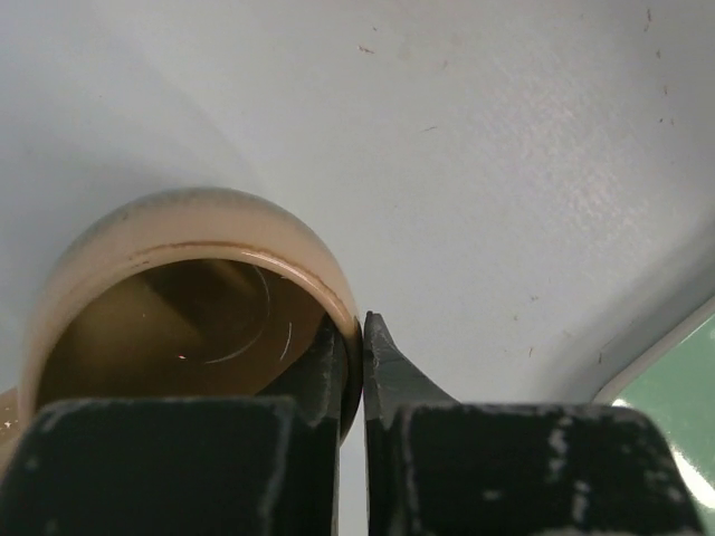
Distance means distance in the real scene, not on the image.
Prompt: need distance point (393,108) to point (551,77)
Response: approximately 7 cm

Prompt: How far off is point (393,108) from whoever took this picture?
Response: approximately 19 cm

Prompt: Measure how far point (121,486) and point (682,243) are from each other.
Response: approximately 25 cm

Prompt: Which has the larger distance to the camera, point (132,356) or point (606,256)?
Response: point (606,256)

Prompt: How far from point (132,356) is point (629,271)?
Response: approximately 22 cm

Prompt: Does point (121,486) lie farther from the camera than point (629,271)?
Response: no

